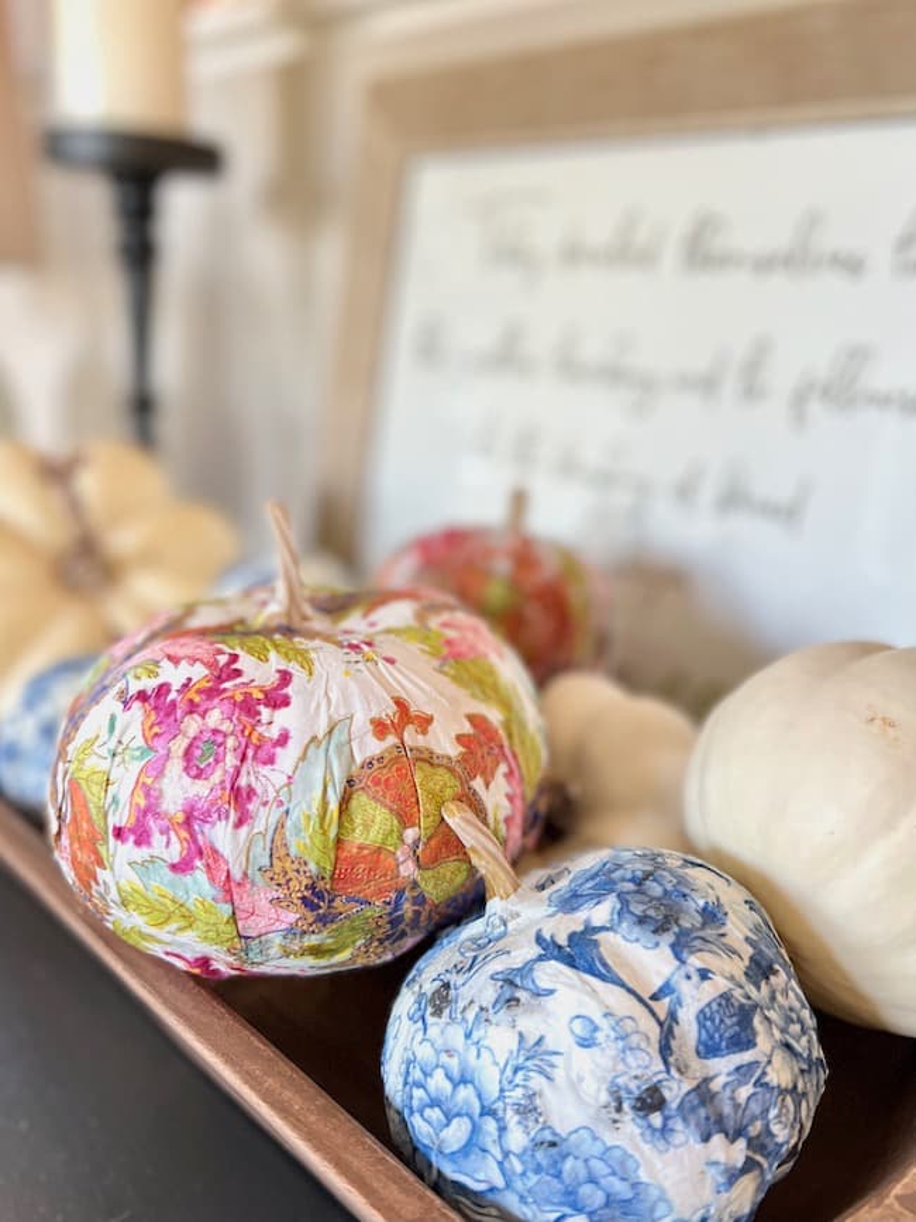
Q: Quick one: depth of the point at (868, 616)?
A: 51.8cm.
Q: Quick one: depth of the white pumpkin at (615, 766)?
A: 47.2cm.
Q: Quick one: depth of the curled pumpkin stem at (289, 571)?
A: 41.3cm.
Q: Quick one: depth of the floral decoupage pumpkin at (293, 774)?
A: 36.8cm.
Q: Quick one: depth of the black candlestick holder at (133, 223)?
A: 71.0cm.
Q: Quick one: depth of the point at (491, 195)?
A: 65.8cm.
